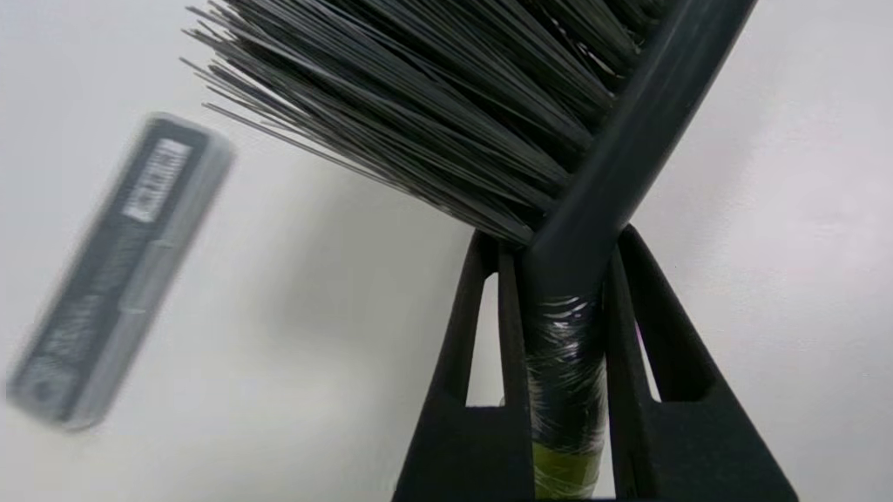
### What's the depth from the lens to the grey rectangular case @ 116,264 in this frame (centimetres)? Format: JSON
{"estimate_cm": 22.6}

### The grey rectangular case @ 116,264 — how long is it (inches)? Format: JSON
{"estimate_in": 5.1}

